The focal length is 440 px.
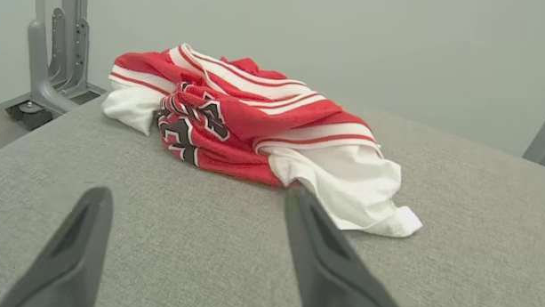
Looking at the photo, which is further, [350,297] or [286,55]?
[286,55]

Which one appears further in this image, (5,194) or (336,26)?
(336,26)

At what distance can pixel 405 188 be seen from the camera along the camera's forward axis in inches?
14.98

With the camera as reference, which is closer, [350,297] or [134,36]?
[350,297]

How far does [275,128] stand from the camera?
1.033ft

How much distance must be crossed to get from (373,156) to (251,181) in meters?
0.089

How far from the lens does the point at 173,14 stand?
854mm

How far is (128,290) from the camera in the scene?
227mm

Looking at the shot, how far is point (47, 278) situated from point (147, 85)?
0.317 metres

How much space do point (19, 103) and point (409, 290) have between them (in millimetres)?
904

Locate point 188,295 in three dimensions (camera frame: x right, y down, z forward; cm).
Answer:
(-4.6, 8.0, 23.5)

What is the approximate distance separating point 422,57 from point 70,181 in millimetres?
669

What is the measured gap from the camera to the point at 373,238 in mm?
313

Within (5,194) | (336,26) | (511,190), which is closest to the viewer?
(5,194)

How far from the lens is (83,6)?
887 millimetres

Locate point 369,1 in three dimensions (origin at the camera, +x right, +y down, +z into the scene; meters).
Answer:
(0.158, -0.253, 0.776)

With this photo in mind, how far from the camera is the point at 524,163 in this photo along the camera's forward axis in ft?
1.644

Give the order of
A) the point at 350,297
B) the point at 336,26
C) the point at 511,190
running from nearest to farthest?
1. the point at 350,297
2. the point at 511,190
3. the point at 336,26

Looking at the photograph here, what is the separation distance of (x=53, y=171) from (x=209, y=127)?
11.7 cm

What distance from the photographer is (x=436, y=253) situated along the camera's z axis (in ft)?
1.043

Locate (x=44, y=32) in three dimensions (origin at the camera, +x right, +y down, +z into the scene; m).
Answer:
(-0.461, -0.251, 0.825)

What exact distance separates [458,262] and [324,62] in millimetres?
573

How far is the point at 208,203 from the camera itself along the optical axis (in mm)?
298
